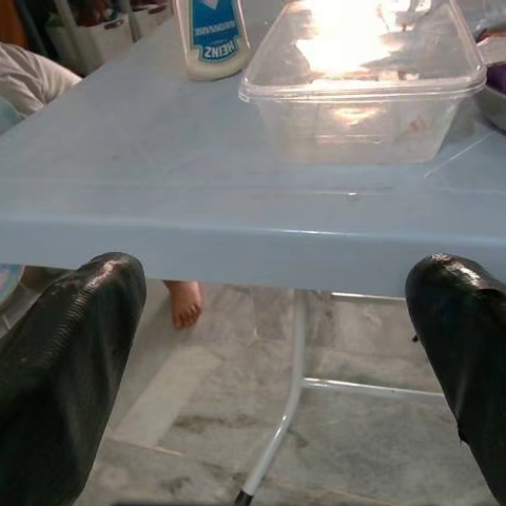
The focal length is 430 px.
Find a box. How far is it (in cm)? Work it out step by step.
Position in the image: (387, 97)
Edge pixels: (241, 81), (484, 81)
Apparent span = 484 - 241 = 243 px
Real span ≈ 12.3 cm
Distance = focal length * real span / apparent span = 430 * 12.3 / 243 = 21.8 cm
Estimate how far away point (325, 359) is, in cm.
97.8
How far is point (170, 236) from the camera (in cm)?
23.6
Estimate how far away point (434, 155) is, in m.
0.242
